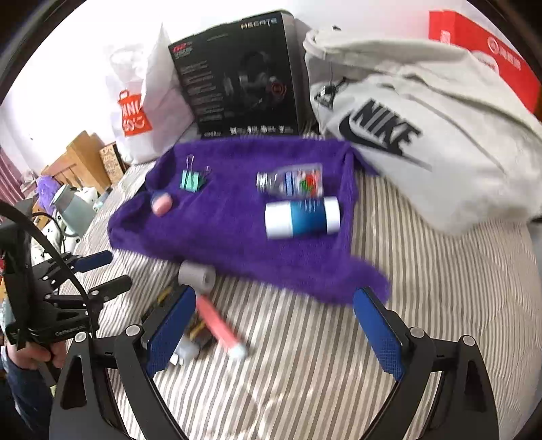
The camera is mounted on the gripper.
Estimate how far point [325, 396] lies from point [263, 114] in the physical scene. (Unit: inches) Digits only.
16.0
Give me the range from the camera to point [188, 210]. (Unit: inches) Digits only.
11.2
Compute the depth of point [102, 182] in camera coordinates. (Unit: inches) Digits only.
26.5
Would you say point [263, 114] sits under 6.2 inches away from the camera? Answer yes or no.
no
Depth to point [285, 226], please. (Unit: inches) Digits only.
8.2
Does point [217, 144] lie farther from the camera than point [193, 132]? Answer yes or no.
no
